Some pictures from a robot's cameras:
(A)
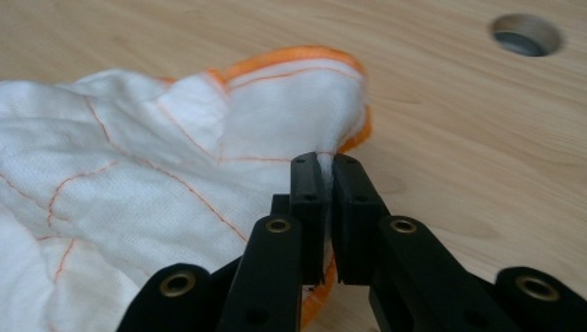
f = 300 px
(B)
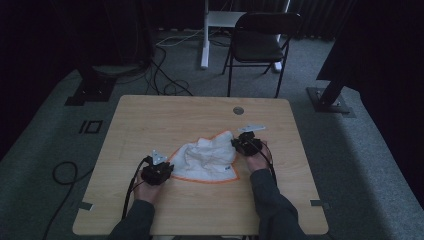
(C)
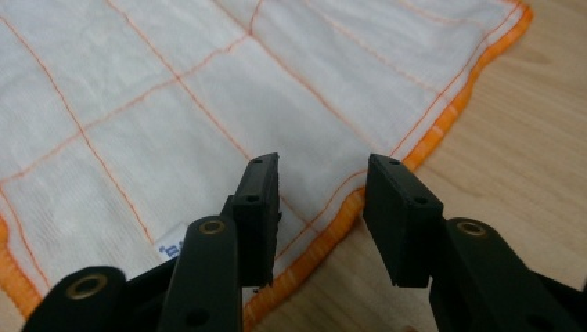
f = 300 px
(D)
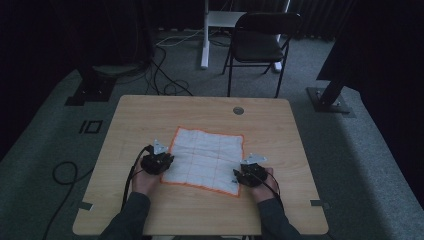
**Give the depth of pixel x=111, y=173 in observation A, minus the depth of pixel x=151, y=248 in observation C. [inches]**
2.1 in

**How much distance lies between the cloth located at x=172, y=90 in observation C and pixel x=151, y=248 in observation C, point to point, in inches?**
about 2.8 in

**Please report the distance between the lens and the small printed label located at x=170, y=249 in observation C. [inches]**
about 3.9 in

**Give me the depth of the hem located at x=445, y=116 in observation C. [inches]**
about 5.4 in

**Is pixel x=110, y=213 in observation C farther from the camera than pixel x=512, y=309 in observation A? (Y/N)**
Y

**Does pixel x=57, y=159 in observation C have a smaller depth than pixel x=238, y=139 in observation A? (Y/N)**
Y

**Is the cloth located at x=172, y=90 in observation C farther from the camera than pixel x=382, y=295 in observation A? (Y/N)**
Y

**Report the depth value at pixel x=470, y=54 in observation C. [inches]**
about 6.1 in

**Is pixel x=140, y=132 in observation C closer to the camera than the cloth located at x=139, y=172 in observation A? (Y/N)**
Y

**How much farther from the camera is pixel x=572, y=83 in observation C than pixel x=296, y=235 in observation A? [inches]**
3.1 in

